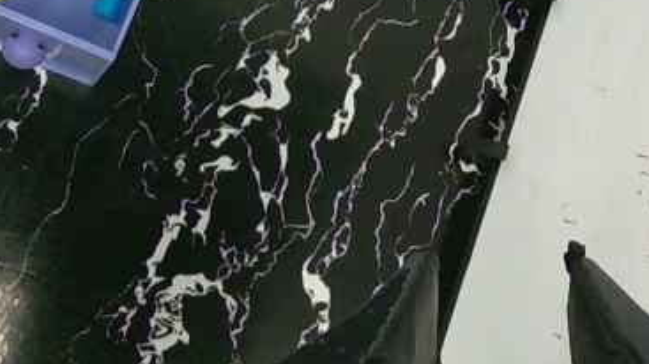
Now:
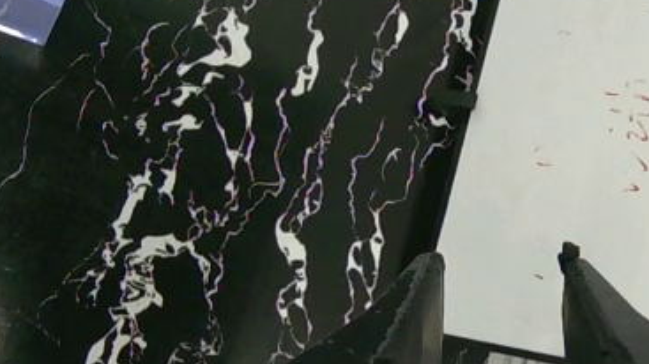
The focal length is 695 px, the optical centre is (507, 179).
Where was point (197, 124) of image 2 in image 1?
[233, 165]
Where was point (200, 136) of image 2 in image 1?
[235, 178]
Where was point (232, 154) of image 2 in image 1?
[265, 196]
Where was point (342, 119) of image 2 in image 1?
[374, 163]
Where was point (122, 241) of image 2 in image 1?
[155, 278]
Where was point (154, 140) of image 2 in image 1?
[191, 180]
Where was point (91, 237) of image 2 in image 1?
[124, 274]
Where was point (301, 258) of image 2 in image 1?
[325, 300]
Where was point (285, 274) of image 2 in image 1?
[309, 316]
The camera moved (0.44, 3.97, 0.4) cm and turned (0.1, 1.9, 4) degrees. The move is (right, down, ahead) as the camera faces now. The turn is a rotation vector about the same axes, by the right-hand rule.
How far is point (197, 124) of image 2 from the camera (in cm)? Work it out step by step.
Same point in image 1: (233, 165)
Lens distortion: small
Corrected for the turn = (233, 165) rotated by (-0.1, -1.9, -4) degrees = (206, 186)
Shift in y = 186 - 124 = 62 px
Pixels from centre = 186 - 179 = 7 px
Depth = (focal length × move down - pixels from centre × move ahead) / shift = (695 × 3.97 - 7 × 0.4) / 62 = (2759.15 - 2.8) / 62 = 2756.35 / 62 = 44.5 cm
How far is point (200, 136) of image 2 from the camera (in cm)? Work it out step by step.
Same point in image 1: (235, 178)
Lens distortion: small
Corrected for the turn = (235, 178) rotated by (-0.1, -1.9, -4) degrees = (209, 199)
Shift in y = 199 - 136 = 63 px
Pixels from centre = 199 - 179 = 20 px
Depth = (focal length × move down - pixels from centre × move ahead) / shift = (695 × 3.97 - 20 × 0.4) / 63 = (2759.15 - 8) / 63 = 2751.15 / 63 = 43.7 cm
